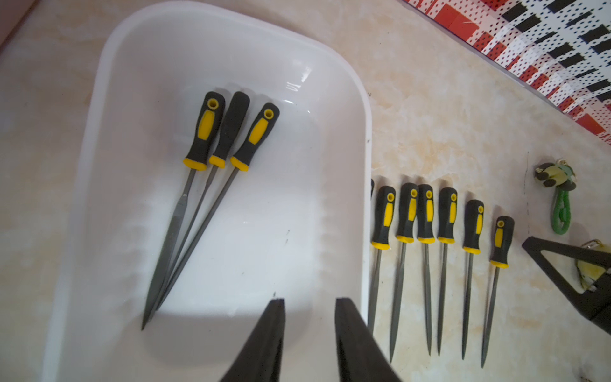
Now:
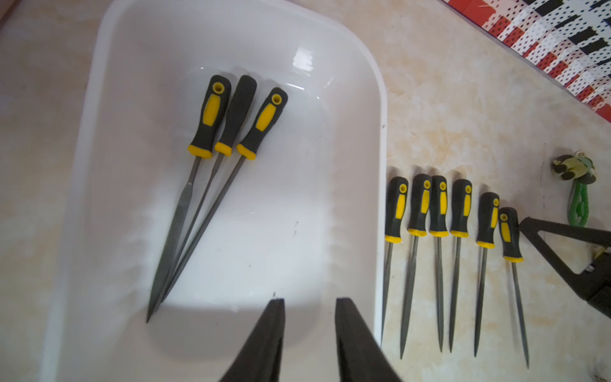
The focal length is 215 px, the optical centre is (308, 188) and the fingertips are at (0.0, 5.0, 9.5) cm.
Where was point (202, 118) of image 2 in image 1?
[197, 132]
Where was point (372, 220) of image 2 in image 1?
[358, 230]
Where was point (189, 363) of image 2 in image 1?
[184, 369]
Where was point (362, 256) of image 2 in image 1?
[349, 263]
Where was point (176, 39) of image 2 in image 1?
[172, 59]
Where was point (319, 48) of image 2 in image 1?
[307, 67]
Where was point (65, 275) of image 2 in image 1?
[65, 285]
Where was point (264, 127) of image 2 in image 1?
[256, 140]
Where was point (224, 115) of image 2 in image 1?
[218, 129]
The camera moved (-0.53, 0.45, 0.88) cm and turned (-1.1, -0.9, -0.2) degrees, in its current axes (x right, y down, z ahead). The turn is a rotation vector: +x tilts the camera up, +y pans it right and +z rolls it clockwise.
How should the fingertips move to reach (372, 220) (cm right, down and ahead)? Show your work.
Match in image 1: (358, 230)
Lens distortion: small
With the camera's turn undone = (358, 230) rotated by (1.1, 0.9, 0.2) degrees = (361, 226)
Disparity in x = 361 - 372 = -11 px
Pixels from centre = 361 - 308 = 53 px
Depth = (focal length * move right - pixels from centre * move ahead) / disparity = (215 * (-0.53) - 53 * 0.88) / (-11) = (-113.95 - 46.64) / (-11) = -160.59 / (-11) = 14.6 cm
Right of the camera: about 4.4 cm
Down from the camera: about 2.0 cm
From the fingertips = (right, down, depth) - fingertips = (4.4, 2.0, 14.6) - (0.0, 5.0, 9.5) = (4.4, -3.0, 5.1) cm
If I closed now, would that point be between the fingertips? no
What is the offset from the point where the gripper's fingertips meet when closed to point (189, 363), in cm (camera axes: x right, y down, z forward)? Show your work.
Match in image 1: (184, 369)
Lens distortion: small
With the camera's turn undone = (184, 369) rotated by (1.1, 0.9, 0.2) degrees = (190, 360)
Disparity in y = 360 - 363 = -3 px, too small to triangulate
Depth: about 15.8 cm
Right of the camera: about -8.8 cm
Down from the camera: about 12.1 cm
From the fingertips = (right, down, depth) - fingertips = (-8.8, 12.1, 15.8) - (0.0, 5.0, 9.5) = (-8.8, 7.1, 6.3) cm
If I closed now, would that point be between the fingertips? no
